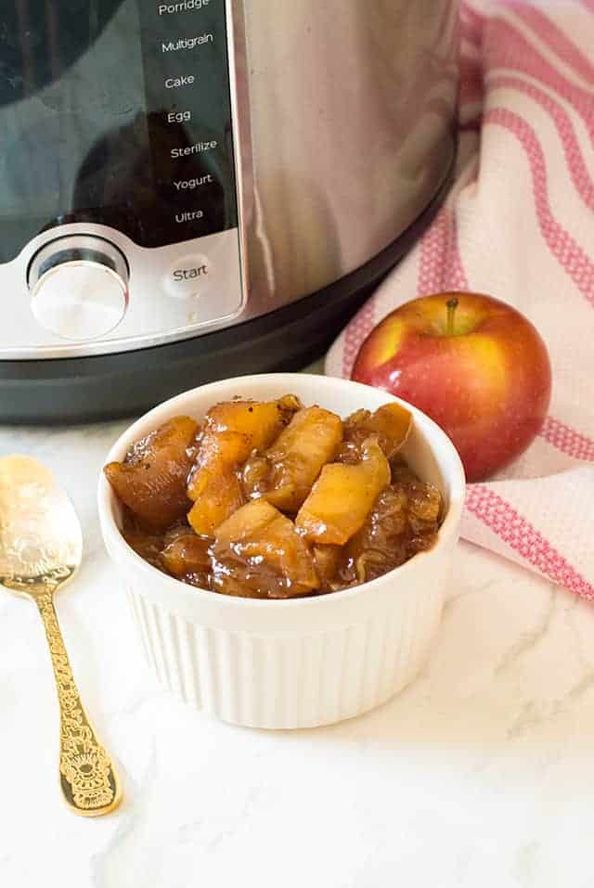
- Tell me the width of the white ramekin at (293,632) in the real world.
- I'd say 104 millimetres.
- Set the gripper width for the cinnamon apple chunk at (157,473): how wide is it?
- Close to 23 millimetres.
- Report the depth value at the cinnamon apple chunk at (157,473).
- Depth: 488 millimetres.
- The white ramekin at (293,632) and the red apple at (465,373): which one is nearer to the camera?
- It looks like the white ramekin is nearer.
